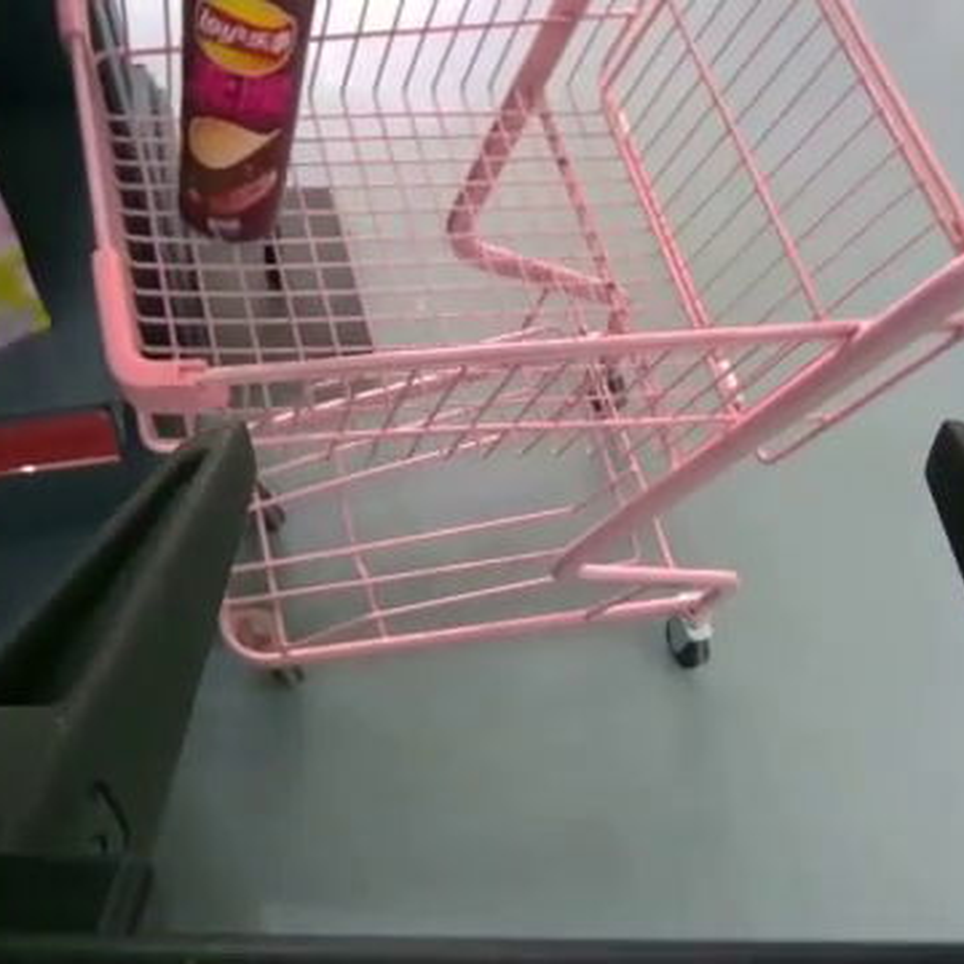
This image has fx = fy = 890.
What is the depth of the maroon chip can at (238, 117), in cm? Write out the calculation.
Physical size ≈ 6.1 cm
Opposite edges: (183, 113), (295, 122)
Apparent size = √((295 - 183)² + (122 - 113)²) = 112 px
Distance from the camera = focal length × physical size / apparent size = 890 × 6.1 / 112 = 48.5 cm
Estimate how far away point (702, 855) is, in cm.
110.6
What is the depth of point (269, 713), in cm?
104.6
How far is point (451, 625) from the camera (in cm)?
112.4
